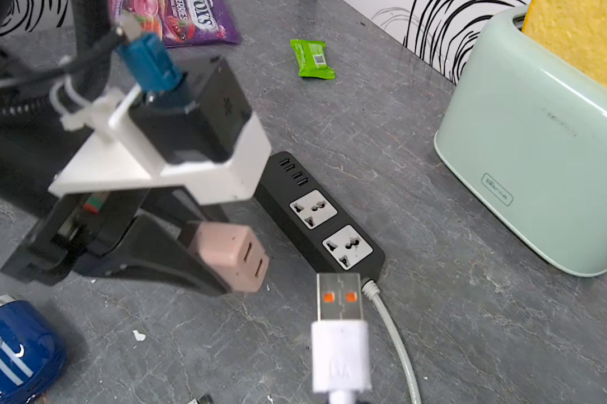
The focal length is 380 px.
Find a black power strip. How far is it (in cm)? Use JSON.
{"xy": [324, 232], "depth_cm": 34.2}
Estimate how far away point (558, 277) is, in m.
0.389
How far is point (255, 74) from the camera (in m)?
0.528
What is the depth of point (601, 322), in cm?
36.3
